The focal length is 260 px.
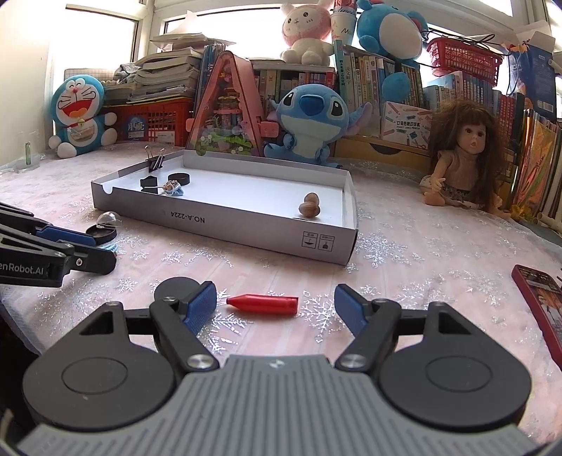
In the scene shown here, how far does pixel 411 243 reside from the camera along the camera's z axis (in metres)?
0.27

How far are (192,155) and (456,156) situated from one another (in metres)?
0.52

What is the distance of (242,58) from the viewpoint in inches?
19.58

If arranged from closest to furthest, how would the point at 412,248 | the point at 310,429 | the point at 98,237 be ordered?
the point at 310,429
the point at 98,237
the point at 412,248

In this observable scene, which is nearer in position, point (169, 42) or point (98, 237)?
point (98, 237)

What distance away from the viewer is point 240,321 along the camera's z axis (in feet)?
0.51

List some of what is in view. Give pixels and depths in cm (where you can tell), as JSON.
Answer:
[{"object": "black disc", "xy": [173, 286], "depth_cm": 16.1}, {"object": "red pen cap", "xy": [263, 304], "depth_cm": 16.0}, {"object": "red phone", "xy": [541, 302]}, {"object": "shallow white cardboard tray", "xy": [224, 225], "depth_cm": 22.9}]

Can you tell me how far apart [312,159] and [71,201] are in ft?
1.40

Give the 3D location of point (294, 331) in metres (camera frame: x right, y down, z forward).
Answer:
(0.010, 0.066, 0.150)

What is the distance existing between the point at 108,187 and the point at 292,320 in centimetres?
27.8

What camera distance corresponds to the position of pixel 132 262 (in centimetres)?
18.9

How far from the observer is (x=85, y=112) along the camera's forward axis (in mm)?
540

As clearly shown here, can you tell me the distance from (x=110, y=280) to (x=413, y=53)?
0.79 m

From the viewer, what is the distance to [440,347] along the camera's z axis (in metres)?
0.06

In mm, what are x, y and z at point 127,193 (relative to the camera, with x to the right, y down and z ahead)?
(-158, -31, 241)

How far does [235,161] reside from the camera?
442 mm

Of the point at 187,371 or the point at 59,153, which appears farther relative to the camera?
the point at 59,153

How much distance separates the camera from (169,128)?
0.64 m
